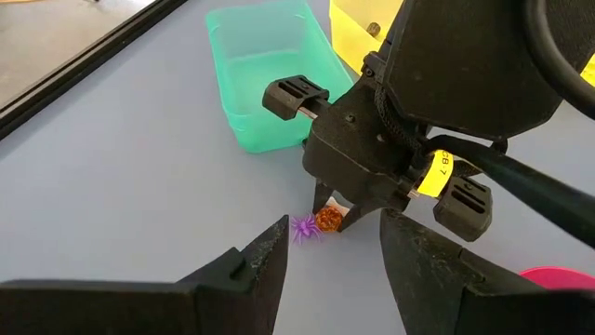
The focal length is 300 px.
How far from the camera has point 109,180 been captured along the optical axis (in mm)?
305

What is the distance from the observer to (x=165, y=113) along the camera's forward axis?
35.8 cm

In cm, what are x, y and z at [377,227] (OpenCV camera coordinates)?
(7.3, 5.4, 28.3)

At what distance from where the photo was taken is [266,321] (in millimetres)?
70

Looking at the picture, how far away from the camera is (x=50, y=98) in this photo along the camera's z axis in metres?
0.362

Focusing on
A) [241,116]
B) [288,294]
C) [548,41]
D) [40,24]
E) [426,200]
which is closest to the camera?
[548,41]

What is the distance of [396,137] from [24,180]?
1.187ft

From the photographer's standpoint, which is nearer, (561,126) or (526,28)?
(526,28)

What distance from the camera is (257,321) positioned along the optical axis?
6.2cm

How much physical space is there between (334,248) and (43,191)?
0.958 ft

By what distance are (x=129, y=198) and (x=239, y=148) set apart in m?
0.119

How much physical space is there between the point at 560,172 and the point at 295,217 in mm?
289

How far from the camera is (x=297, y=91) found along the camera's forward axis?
9.16 inches

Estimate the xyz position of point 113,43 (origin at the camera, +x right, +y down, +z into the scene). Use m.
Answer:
(-0.260, -0.177, 0.415)

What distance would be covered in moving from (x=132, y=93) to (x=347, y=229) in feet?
1.023

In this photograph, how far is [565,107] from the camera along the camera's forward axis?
0.375 m

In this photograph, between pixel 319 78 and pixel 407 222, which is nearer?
pixel 407 222

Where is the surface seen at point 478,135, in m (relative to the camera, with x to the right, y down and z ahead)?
(0.067, -0.013, 0.112)

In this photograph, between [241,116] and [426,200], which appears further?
[426,200]

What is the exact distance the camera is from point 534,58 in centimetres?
9.0

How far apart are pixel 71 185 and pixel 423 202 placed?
0.354 meters

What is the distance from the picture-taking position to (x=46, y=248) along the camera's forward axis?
0.265 m

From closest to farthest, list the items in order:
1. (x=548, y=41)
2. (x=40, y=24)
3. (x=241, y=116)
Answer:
1. (x=548, y=41)
2. (x=241, y=116)
3. (x=40, y=24)
